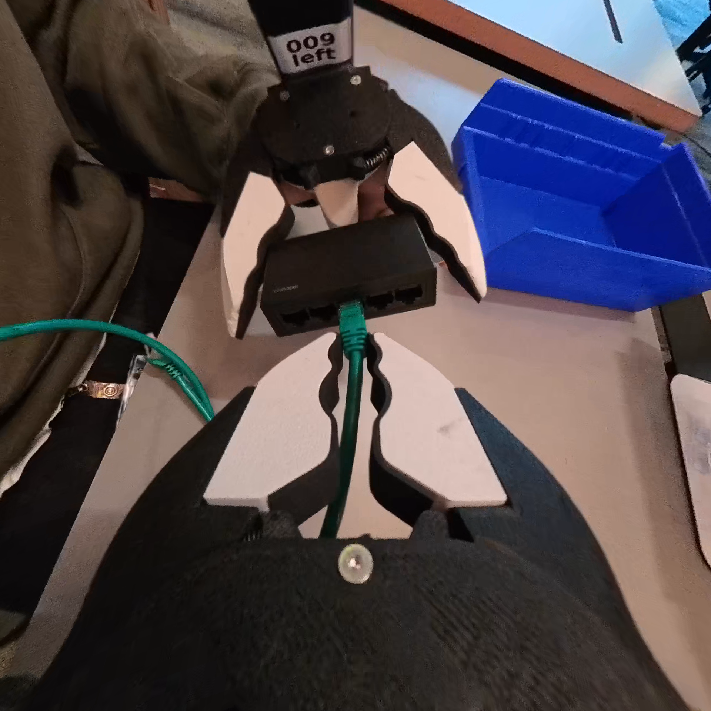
### Please identify which of the spot at <184, 404> and the spot at <296, 42> is nearest the camera.
the spot at <296, 42>

### Please identify which of the spot at <216, 393> and the spot at <232, 160> is nearest the camera.
the spot at <232, 160>

### Please identify which of the spot at <495, 706> and the spot at <166, 128> is nearest the camera.
the spot at <495, 706>

### Can you tell how far the spot at <415, 351> is from the camera?
roughly 31.0 centimetres

